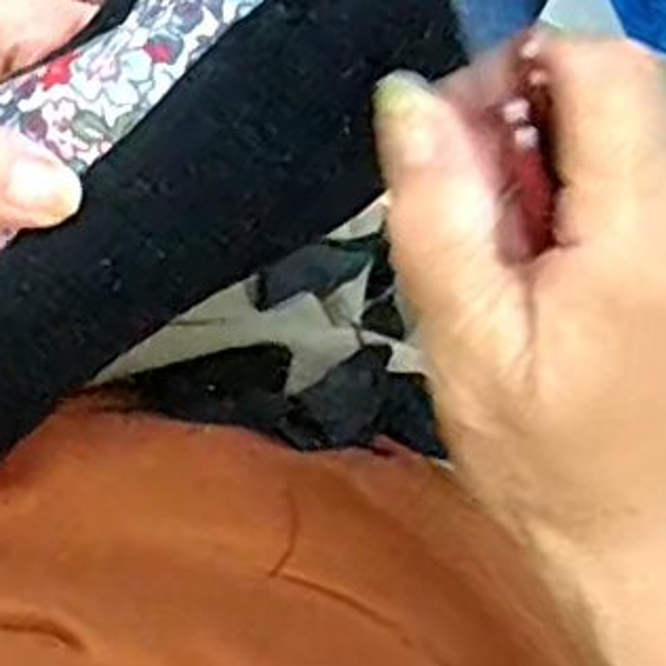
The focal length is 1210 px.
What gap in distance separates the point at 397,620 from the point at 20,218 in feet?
0.542

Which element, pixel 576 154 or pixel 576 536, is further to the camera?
pixel 576 536

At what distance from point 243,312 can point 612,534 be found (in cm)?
25.5

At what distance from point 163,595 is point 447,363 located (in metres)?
0.118

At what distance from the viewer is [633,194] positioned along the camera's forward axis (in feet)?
0.760

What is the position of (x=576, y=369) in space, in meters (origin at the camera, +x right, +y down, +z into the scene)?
(0.047, 0.007, 0.240)

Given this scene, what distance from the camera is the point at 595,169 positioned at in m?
0.234

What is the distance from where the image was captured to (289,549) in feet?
1.203

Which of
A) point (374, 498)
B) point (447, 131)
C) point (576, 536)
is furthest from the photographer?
point (374, 498)

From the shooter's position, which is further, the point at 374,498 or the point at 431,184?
the point at 374,498

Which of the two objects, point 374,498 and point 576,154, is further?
point 374,498

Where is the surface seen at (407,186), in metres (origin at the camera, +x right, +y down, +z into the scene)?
(0.014, -0.028, 0.229)

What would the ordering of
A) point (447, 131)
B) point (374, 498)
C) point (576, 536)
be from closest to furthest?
point (447, 131)
point (576, 536)
point (374, 498)

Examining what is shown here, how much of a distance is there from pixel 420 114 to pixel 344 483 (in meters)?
0.208

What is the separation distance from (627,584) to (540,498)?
29mm

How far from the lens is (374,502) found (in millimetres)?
403

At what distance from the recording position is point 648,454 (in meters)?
0.250

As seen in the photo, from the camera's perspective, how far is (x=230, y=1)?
9.53 inches

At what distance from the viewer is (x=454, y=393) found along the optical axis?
24.9 centimetres

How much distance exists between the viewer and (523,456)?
0.251 metres

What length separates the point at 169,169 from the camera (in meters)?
0.266

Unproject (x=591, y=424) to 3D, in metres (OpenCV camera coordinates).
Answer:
(0.051, 0.018, 0.245)

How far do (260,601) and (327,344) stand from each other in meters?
0.186
